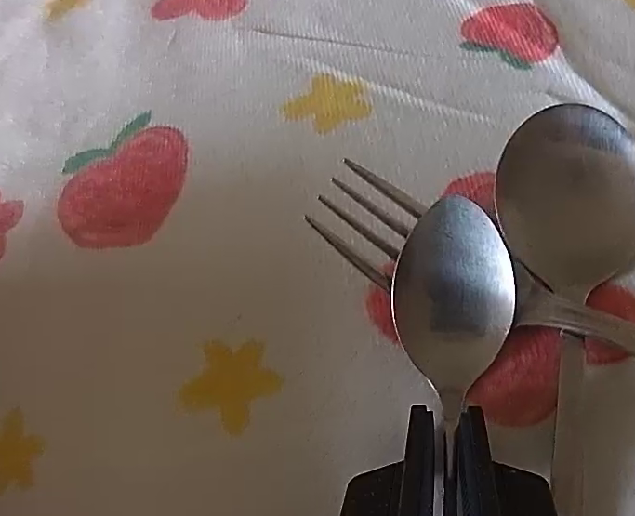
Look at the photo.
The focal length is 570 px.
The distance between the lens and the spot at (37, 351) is 15.6 cm.
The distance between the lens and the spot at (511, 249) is 13.9 cm.
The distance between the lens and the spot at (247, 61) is 19.8 cm.
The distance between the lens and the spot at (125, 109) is 19.8 cm.
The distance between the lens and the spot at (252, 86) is 19.0 cm.
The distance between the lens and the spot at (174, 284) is 15.8 cm.
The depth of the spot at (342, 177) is 16.5 cm.
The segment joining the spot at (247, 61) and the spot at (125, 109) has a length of 4.8 cm.
